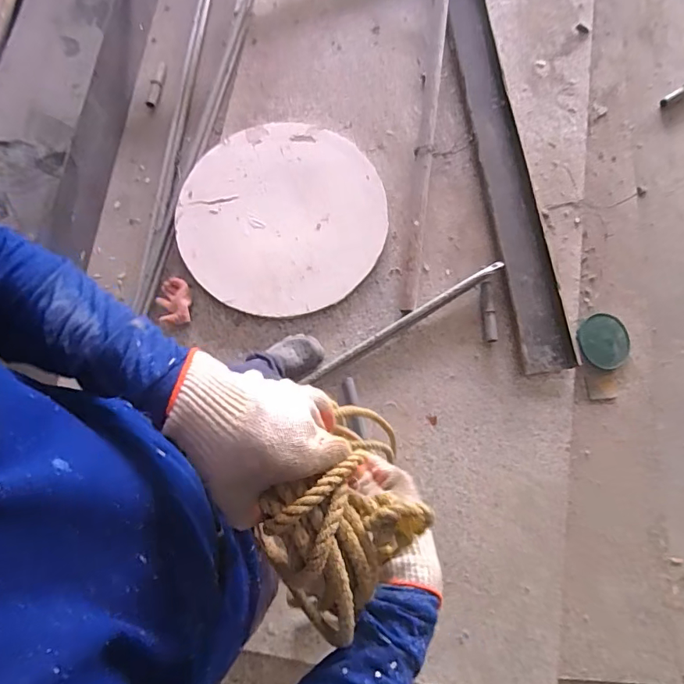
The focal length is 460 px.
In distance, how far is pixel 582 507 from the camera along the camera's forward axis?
1368 millimetres

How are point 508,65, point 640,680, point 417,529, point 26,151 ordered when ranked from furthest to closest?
point 508,65 > point 26,151 > point 640,680 > point 417,529

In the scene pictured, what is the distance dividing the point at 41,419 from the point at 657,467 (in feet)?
5.394

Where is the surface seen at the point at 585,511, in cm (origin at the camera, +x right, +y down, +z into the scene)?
(71.7, 50.1, 136.7)

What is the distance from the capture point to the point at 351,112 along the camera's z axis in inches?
65.05

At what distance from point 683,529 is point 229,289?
1556 millimetres

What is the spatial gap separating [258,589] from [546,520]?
105.6cm

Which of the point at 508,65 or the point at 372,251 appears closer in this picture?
the point at 372,251

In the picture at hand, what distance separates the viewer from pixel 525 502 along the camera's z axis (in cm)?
132.6

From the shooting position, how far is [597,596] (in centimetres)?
130.8

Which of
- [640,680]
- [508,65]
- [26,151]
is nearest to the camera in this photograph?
[640,680]

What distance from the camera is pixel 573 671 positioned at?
1.247 m

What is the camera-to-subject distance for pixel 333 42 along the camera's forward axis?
1710 mm

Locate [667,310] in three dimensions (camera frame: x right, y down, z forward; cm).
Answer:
(106.9, -10.4, 153.2)

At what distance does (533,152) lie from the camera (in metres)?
1.600

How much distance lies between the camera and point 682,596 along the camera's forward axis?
1.355m

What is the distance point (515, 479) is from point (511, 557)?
210 millimetres

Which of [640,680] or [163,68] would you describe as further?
[163,68]

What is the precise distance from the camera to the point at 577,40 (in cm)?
170.7

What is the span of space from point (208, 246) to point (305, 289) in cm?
35.8

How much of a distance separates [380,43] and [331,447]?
5.898ft

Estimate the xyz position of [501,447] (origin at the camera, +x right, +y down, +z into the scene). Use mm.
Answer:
(468, 308, 1360)
